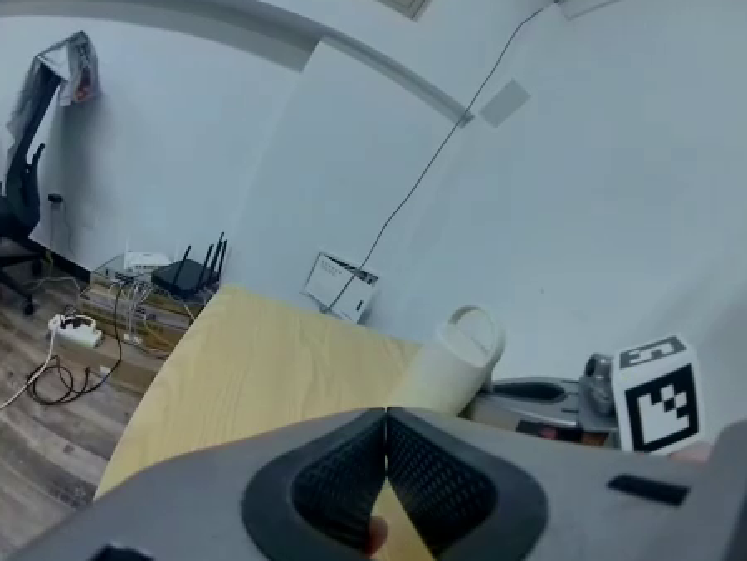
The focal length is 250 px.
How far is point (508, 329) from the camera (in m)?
0.58
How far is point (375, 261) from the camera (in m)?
1.07
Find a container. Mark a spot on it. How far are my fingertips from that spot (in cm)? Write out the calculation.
Where the fingertips would meet: pixel (398, 396), depth: about 11.0 cm
Container: pixel (452, 359), depth: about 17.4 cm
Ahead = object depth - fingertip depth = 17.4 - 11.0 = 6.4 cm
Right of the fingertips: about 4.4 cm
Down from the fingertips: about 0.3 cm
Total distance = sqrt(ahead^2 + right^2 + down^2) = sqrt(6.4^2 + 4.4^2 + 0.3^2) = 7.8 cm
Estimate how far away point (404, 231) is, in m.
1.04
